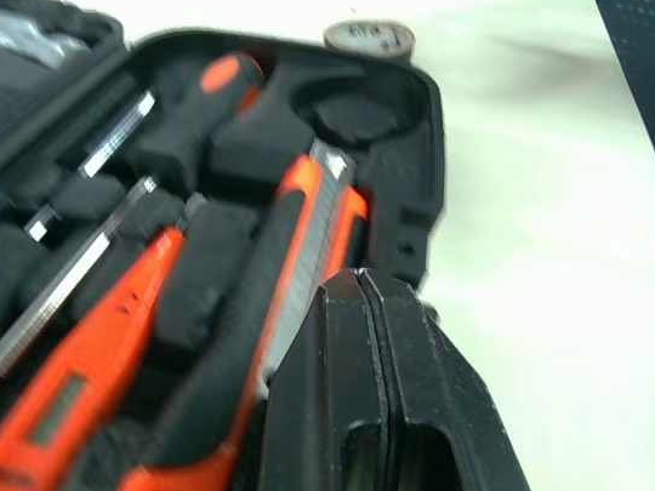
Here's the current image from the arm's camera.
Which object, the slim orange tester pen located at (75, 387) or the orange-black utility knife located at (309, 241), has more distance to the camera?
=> the orange-black utility knife
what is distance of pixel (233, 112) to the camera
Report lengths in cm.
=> 19.2 cm
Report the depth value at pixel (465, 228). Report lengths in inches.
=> 7.2 in
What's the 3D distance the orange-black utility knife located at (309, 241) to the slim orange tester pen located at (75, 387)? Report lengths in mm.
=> 70 mm
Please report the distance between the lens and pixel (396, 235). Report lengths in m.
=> 0.140 m
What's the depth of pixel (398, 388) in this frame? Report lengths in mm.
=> 60 mm
